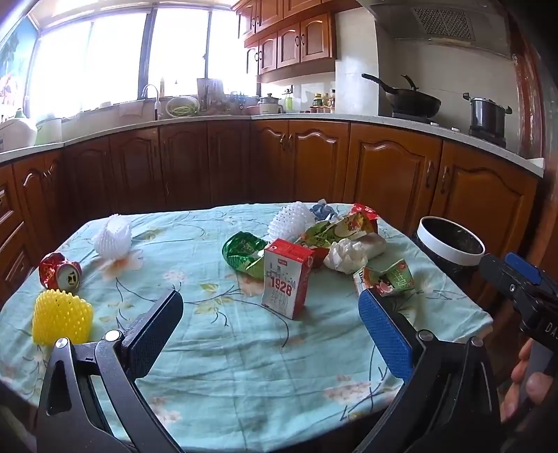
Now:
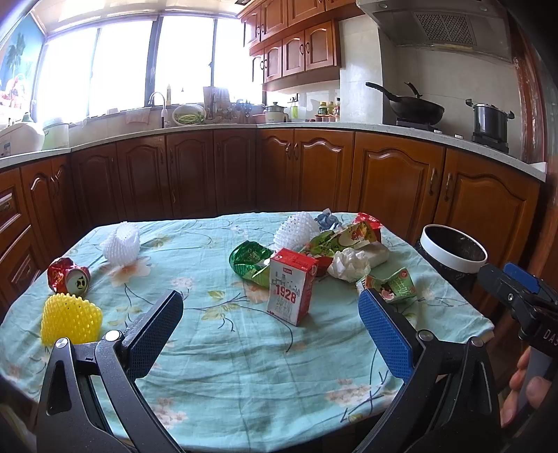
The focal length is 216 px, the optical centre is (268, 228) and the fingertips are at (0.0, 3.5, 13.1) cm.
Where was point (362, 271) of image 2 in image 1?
[359, 263]
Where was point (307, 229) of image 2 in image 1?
[302, 219]
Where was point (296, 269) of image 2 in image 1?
[292, 260]
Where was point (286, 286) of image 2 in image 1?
[282, 278]
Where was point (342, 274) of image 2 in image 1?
[339, 266]
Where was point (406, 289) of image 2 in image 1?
[405, 281]
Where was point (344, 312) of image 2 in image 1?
[341, 304]
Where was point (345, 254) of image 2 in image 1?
[342, 245]
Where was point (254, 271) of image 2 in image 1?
[248, 263]
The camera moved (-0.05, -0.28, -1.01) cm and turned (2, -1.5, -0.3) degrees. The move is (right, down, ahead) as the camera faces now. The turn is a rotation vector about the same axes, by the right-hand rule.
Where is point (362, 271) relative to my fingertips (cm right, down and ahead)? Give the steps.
In image 1: (359, 263)
Lens distortion: small
With the camera's turn undone = (359, 263) rotated by (-2, 1.5, 0.3) degrees = (366, 272)
Disparity in x = 366 - 362 = 4 px, too small to triangulate
Depth by eye ≈ 29.9 cm
Right of the camera ≈ 14.1 cm
Down from the camera ≈ 6.5 cm
Offset = (right, down, depth) - fingertips = (14.1, 6.5, 29.9) - (0.0, 3.5, 13.1) = (14.1, 3.0, 16.8) cm
Would the fingertips close on that exact spot? no
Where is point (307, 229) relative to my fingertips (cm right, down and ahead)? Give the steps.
In image 1: (302, 219)
Lens distortion: small
With the camera's turn undone = (302, 219) rotated by (-2, 1.5, 0.3) degrees = (308, 227)
Disparity in y = 227 - 229 = -2 px, too small to triangulate
Depth by eye ≈ 36.5 cm
Right of the camera = (x - centre x) * depth / focal length = (307 - 268) * 36.5 / 216 = 6.6 cm
Down from the camera = (y - centre y) * depth / focal length = (229 - 228) * 36.5 / 216 = 0.2 cm
Offset = (right, down, depth) - fingertips = (6.6, 0.2, 36.5) - (0.0, 3.5, 13.1) = (6.6, -3.3, 23.4) cm
Would the fingertips close on that exact spot? no
